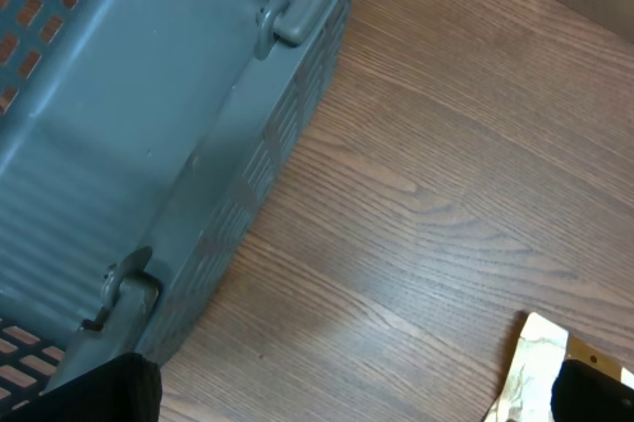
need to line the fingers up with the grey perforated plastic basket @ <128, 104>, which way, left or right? Left.
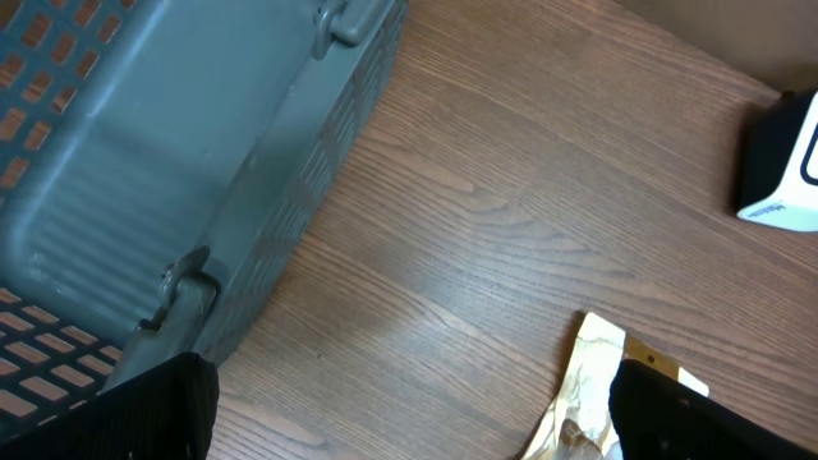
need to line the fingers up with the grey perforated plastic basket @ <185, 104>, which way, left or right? Left.
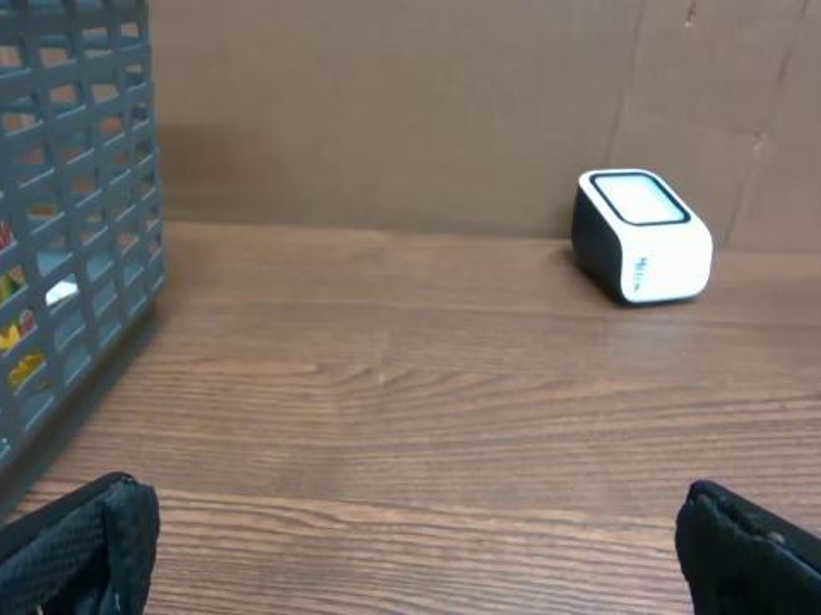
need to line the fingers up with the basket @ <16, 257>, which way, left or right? Left.
